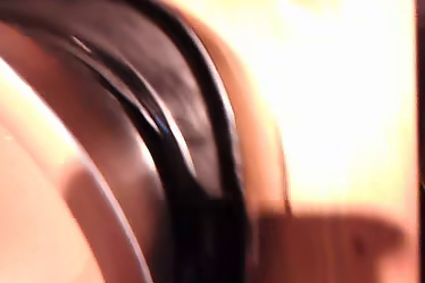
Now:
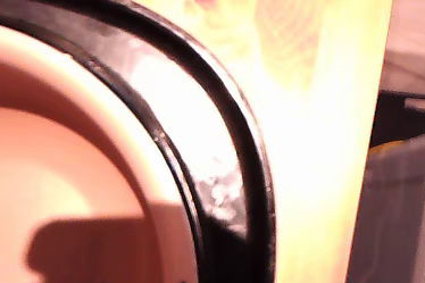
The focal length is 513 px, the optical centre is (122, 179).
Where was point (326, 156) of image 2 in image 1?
[372, 68]
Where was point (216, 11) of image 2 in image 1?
out of view
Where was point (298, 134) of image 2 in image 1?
[338, 55]
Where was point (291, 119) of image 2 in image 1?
[328, 42]
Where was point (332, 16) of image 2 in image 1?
out of view
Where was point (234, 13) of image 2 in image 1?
out of view
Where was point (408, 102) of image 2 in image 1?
out of view
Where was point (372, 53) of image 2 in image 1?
out of view
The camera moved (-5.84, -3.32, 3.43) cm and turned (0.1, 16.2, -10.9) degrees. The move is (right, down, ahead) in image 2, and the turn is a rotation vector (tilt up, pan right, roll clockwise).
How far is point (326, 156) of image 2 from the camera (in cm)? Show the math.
Same point in image 1: (372, 68)
Lens distortion: small
Corrected for the turn = (372, 68) rotated by (-0.1, -16.2, 10.9) degrees = (225, 111)
Shift in x = 225 - 326 = -101 px
Pixels from centre = 225 - 122 = 103 px
Depth = (focal length × move right - pixels from centre × move ahead) / shift = (513 × (-5.84) - 103 × 3.43) / (-101) = (-2995.92 - 353.29) / (-101) = -3349.21 / (-101) = 33.2 cm
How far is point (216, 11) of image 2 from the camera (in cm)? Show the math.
Same point in image 1: out of view, so can't triangulate
Depth by eye ≈ 32.6 cm
